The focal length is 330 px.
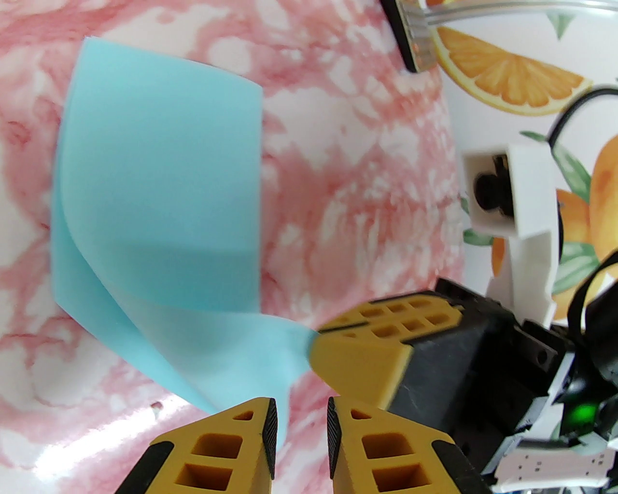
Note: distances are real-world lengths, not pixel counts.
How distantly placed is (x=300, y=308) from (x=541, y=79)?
2.019ft

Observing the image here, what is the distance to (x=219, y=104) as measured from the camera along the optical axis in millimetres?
141

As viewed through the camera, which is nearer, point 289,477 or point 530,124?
point 289,477

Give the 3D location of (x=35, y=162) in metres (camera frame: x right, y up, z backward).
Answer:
(-0.090, 0.030, -0.079)

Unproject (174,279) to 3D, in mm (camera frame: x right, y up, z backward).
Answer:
(-51, -12, -126)

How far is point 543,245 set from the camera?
4.79 inches

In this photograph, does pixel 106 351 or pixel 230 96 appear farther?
pixel 230 96

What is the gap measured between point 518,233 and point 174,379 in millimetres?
158

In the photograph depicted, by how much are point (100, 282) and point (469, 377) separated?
0.15 meters

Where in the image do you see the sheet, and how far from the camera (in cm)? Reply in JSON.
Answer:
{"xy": [160, 192], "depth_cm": 12.0}

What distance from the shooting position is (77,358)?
0.09m

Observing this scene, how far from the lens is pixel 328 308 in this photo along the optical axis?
0.21 metres

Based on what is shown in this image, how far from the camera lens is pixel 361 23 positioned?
0.833 feet

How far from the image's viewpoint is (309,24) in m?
0.19

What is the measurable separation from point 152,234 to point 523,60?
2.190 ft

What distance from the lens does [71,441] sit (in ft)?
0.27

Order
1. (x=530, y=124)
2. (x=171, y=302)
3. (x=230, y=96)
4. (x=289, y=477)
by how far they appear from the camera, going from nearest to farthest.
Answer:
1. (x=171, y=302)
2. (x=230, y=96)
3. (x=289, y=477)
4. (x=530, y=124)

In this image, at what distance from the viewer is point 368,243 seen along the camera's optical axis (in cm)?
24.9
